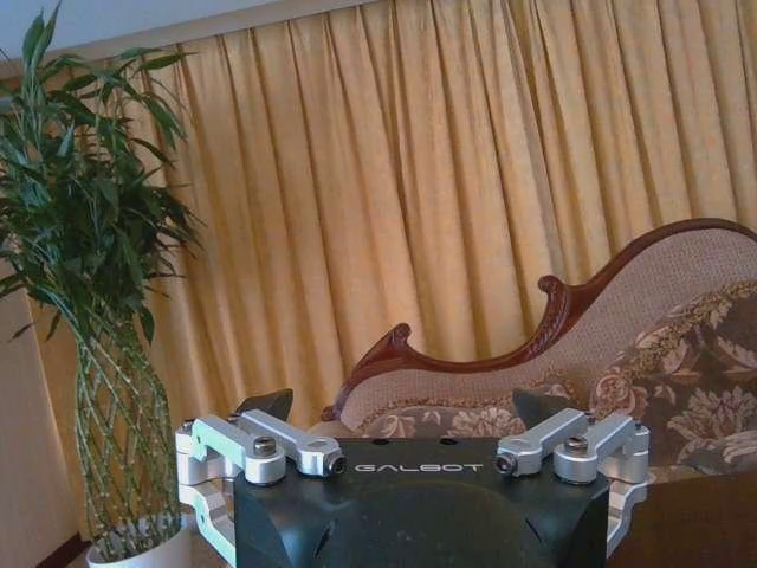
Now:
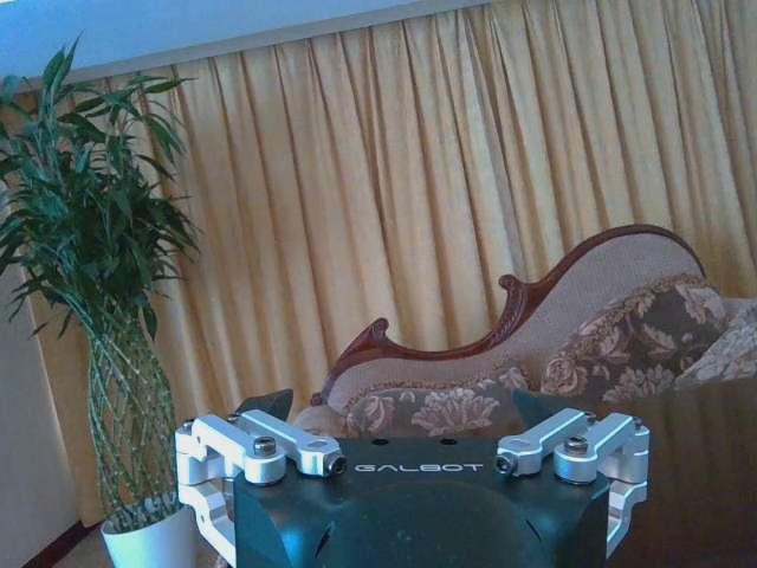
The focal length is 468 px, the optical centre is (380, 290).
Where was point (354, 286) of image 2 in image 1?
[373, 286]
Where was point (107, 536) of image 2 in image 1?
[92, 565]
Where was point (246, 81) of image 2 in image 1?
[257, 60]
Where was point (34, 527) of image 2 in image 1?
[26, 542]
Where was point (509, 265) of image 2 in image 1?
[548, 265]
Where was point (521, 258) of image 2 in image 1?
[560, 257]
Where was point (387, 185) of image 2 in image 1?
[411, 174]
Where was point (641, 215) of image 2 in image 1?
[700, 209]
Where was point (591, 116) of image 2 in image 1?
[644, 96]
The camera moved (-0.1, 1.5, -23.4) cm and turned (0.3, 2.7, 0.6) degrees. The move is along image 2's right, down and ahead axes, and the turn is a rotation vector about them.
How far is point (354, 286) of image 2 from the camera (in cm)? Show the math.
In image 1: (373, 286)
Lens distortion: small
With the camera's turn undone = (373, 286) rotated by (-0.3, -2.7, -0.6) degrees = (351, 289)
Disparity in x = 351 − 354 = -3 px, too small to triangulate
Estimated depth ≈ 247.5 cm
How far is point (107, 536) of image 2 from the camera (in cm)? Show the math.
In image 1: (92, 565)
Lens distortion: small
With the camera's turn undone = (92, 565) rotated by (-0.3, -2.7, -0.6) degrees = (63, 580)
Disparity in x = 63 − 107 = -44 px
Pixels from centre = 63 − 380 = -317 px
Depth = (focal length × move right − pixels from centre × move ahead) ÷ disparity = (468 × (-0.1) − (-317) × (-23.4)) ÷ (-44) = (-46.8 − 7417.8) ÷ (-44) = -7464.6 ÷ (-44) = 169.7 cm
